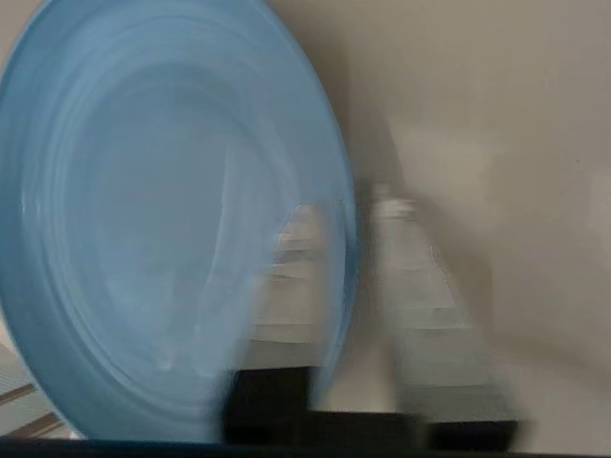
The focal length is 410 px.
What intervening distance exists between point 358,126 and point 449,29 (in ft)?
0.13

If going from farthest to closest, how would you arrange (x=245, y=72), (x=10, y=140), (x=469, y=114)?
(x=10, y=140), (x=245, y=72), (x=469, y=114)

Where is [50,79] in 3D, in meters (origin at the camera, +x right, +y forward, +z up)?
(-0.112, 0.183, 0.066)

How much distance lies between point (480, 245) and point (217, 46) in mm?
118

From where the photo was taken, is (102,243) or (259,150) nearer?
(259,150)

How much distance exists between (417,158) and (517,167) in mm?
29

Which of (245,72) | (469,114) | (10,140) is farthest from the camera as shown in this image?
(10,140)

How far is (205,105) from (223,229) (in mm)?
51

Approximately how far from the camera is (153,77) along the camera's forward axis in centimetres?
17.6

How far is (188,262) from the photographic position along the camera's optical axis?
0.18 m

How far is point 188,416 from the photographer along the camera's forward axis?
180 millimetres

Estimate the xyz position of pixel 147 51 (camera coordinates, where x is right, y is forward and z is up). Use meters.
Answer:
(-0.066, 0.172, 0.074)

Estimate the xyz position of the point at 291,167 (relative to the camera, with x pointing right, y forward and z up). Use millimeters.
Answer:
(-5, 148, 22)

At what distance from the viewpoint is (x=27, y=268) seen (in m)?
0.20

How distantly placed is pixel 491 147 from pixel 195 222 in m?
0.12

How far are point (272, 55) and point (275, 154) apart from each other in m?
0.03

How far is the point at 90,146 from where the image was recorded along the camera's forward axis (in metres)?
0.20

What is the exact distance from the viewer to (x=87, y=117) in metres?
0.19

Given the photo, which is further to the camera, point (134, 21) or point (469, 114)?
point (134, 21)

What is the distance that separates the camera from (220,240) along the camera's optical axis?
6.88 inches

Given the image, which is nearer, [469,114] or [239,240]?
[469,114]

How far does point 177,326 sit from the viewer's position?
187 mm

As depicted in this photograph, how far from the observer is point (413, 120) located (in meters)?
0.13
